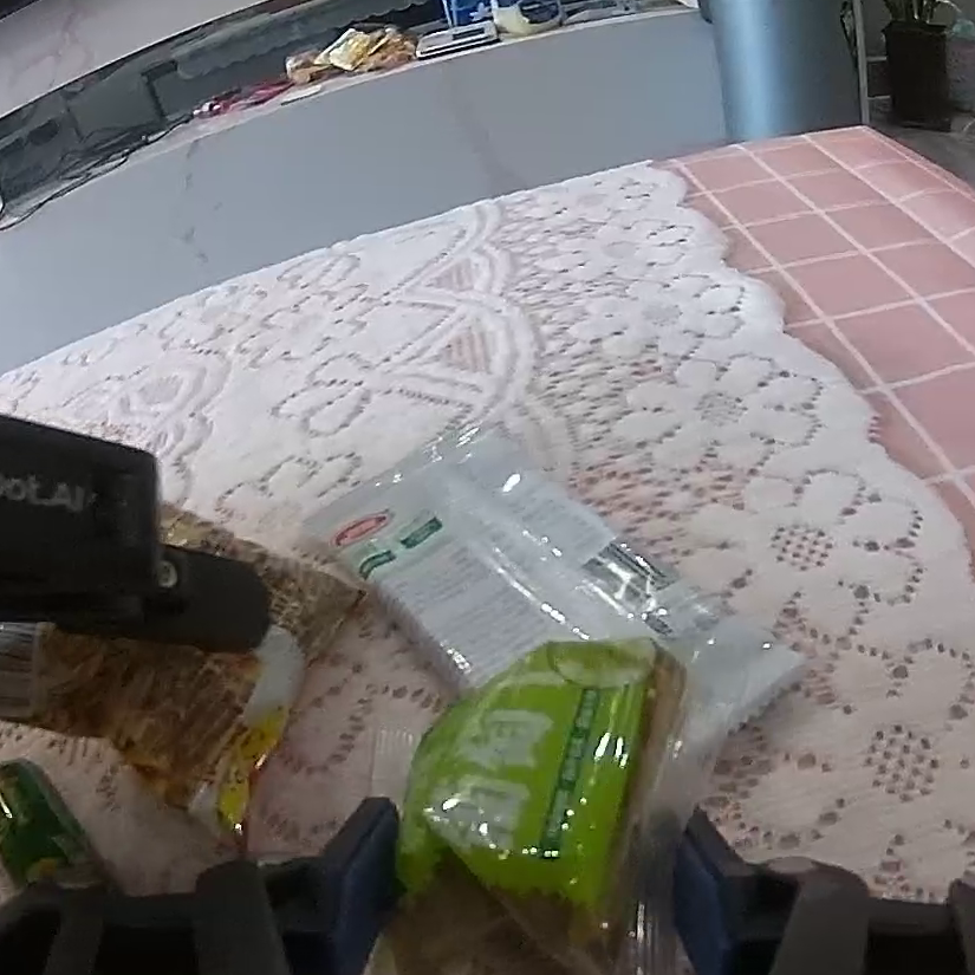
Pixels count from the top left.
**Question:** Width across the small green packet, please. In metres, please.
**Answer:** 0.032m

